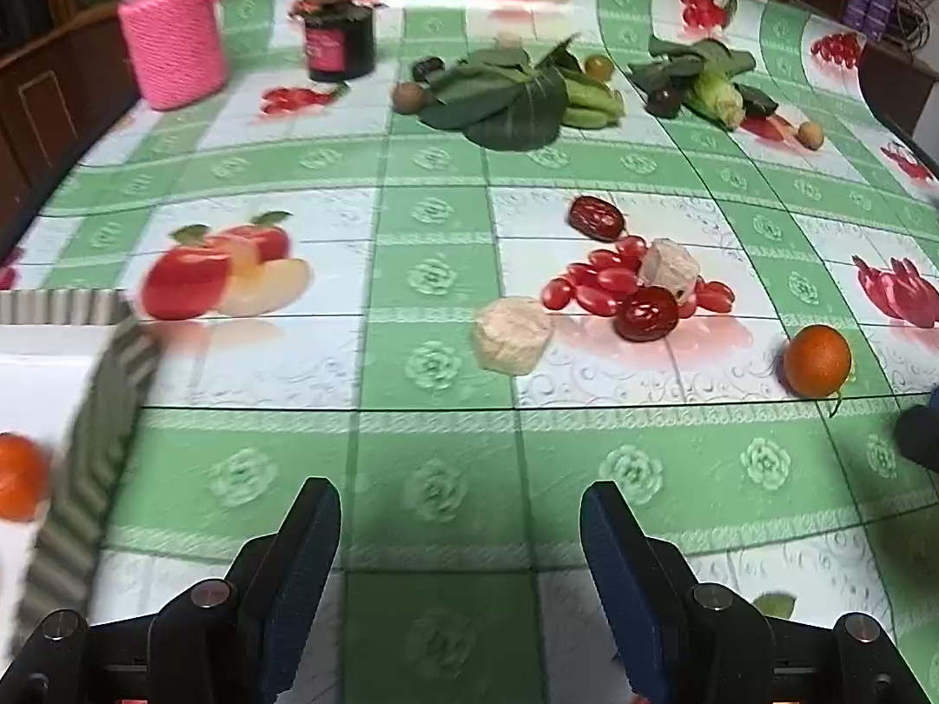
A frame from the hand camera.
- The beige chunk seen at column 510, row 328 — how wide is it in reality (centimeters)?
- 2.8 cm
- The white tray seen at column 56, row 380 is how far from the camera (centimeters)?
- 18.4 cm
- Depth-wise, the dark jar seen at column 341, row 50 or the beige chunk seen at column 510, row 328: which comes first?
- the beige chunk
